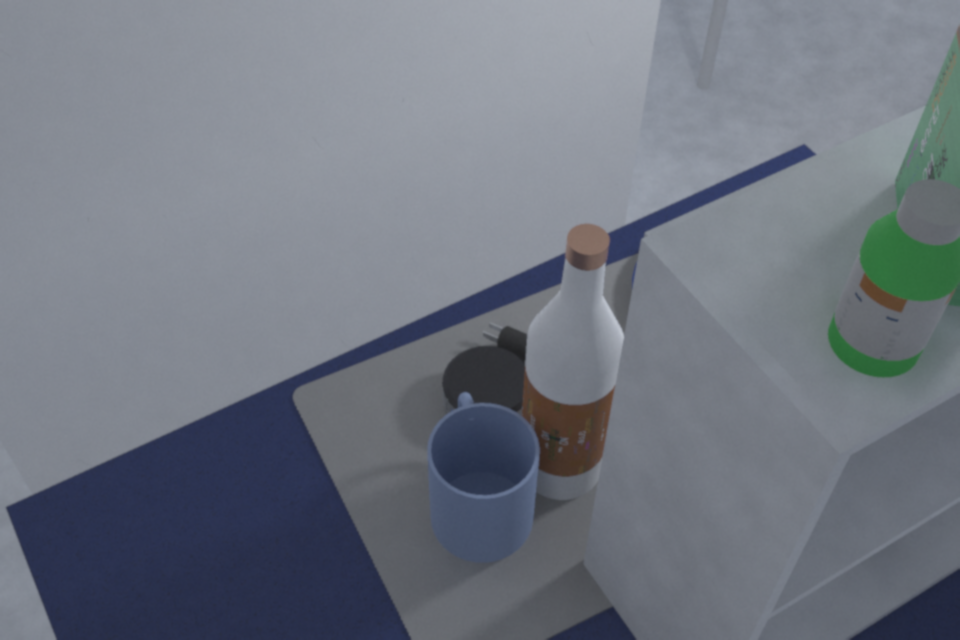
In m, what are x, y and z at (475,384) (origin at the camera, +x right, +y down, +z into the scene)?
(-0.004, 0.060, 1.037)

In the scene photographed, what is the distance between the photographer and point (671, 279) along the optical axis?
63.2 cm

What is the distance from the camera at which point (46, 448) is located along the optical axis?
1.422m

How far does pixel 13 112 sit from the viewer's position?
1.069 metres

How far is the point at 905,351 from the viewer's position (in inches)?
22.34

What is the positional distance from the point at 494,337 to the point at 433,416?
0.323 ft

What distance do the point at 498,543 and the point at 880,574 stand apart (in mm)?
325

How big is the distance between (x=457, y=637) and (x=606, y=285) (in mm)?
409

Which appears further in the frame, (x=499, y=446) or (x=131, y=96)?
(x=131, y=96)

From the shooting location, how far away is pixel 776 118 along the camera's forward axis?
92.82 inches

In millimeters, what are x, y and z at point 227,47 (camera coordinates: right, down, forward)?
(-258, -279, 1148)

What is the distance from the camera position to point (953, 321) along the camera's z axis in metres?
0.609

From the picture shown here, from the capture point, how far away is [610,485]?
0.837 metres

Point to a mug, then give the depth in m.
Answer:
(482, 466), 1.007 m

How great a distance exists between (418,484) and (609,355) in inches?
9.79

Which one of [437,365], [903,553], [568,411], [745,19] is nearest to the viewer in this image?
[568,411]

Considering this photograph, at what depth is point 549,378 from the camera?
0.869 metres

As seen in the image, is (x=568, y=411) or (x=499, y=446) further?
(x=499, y=446)
